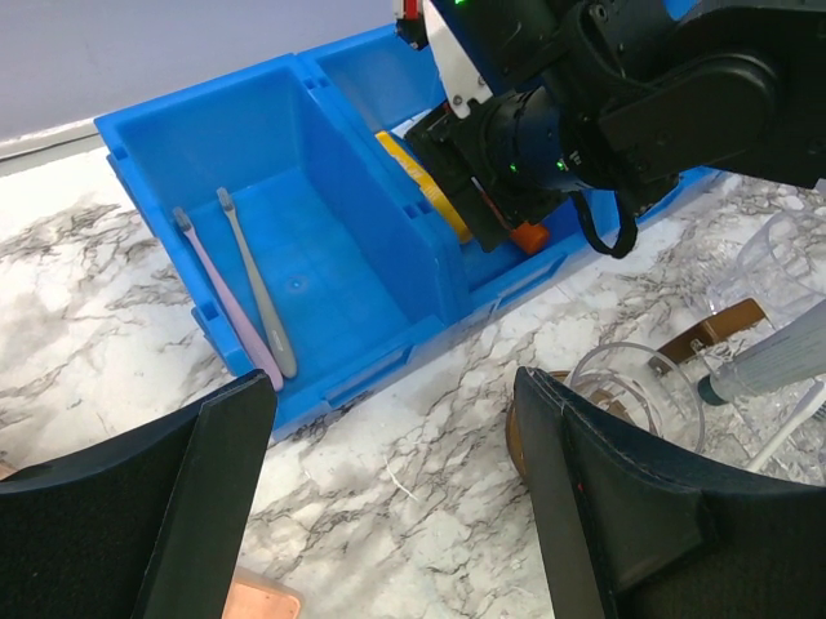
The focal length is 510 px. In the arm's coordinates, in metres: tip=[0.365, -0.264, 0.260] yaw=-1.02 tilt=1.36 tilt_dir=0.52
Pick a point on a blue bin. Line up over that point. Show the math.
Blue bin: at (377, 289)
Going straight down, the gripper lands at: (362, 500)
Offset right in the picture ≈ 0.006 m
Offset up in the picture ≈ 0.168 m
Picture right, in the arm's axes = (cos(yaw), sin(yaw)) = (cos(-1.02), sin(-1.02)) = (0.523, -0.852)
Picture up, in the arm's axes = (-sin(yaw), cos(yaw)) = (0.852, 0.523)
Move = offset right * picture right + offset up * picture up = 0.006 * (0.523, -0.852) + 0.168 * (0.852, 0.523) = (0.146, 0.083) m
Target = tip + move = (0.365, -0.264) + (0.146, 0.083) = (0.511, -0.181) m
Distance to move = sqrt(0.146^2 + 0.083^2) = 0.168 m
Lined up before moving (within 0.02 m)? 0.168 >= 0.02, so no
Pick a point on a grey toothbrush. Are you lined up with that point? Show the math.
Grey toothbrush: at (276, 334)
Going straight down, the gripper lands at: (362, 500)
Offset right in the picture ≈ -0.071 m
Offset up in the picture ≈ 0.119 m
Picture right, in the arm's axes = (cos(yaw), sin(yaw)) = (cos(-1.02), sin(-1.02)) = (0.523, -0.852)
Picture up, in the arm's axes = (-sin(yaw), cos(yaw)) = (0.852, 0.523)
Move = offset right * picture right + offset up * picture up = -0.071 * (0.523, -0.852) + 0.119 * (0.852, 0.523) = (0.064, 0.123) m
Target = tip + move = (0.365, -0.264) + (0.064, 0.123) = (0.429, -0.141) m
Distance to move = sqrt(0.064^2 + 0.123^2) = 0.139 m
Lined up (within 0.02 m)? 0.139 >= 0.02, so no
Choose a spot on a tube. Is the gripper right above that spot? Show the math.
Tube: at (790, 357)
Going straight down, the gripper lands at: (362, 500)
Offset right in the picture ≈ 0.278 m
Offset up in the picture ≈ 0.076 m
Picture right, in the arm's axes = (cos(yaw), sin(yaw)) = (cos(-1.02), sin(-1.02)) = (0.523, -0.852)
Picture up, in the arm's axes = (-sin(yaw), cos(yaw)) = (0.852, 0.523)
Move = offset right * picture right + offset up * picture up = 0.278 * (0.523, -0.852) + 0.076 * (0.852, 0.523) = (0.210, -0.197) m
Target = tip + move = (0.365, -0.264) + (0.210, -0.197) = (0.575, -0.461) m
Distance to move = sqrt(0.210^2 + (-0.197)^2) = 0.288 m
Lined up (within 0.02 m)? 0.288 >= 0.02, so no
